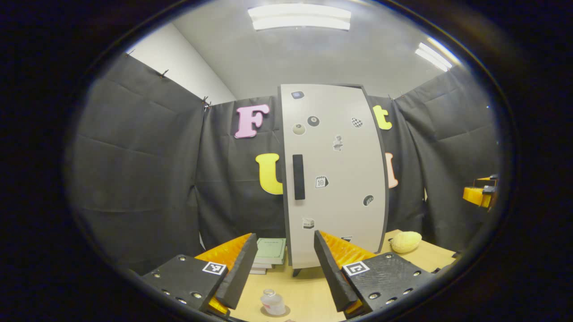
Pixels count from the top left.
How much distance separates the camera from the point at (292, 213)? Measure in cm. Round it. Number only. 47
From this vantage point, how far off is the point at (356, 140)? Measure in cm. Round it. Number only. 48
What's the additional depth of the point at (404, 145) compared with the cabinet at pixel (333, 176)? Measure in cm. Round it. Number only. 55
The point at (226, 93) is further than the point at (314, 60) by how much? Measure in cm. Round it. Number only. 68
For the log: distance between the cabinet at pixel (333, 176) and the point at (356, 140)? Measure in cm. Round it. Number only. 18
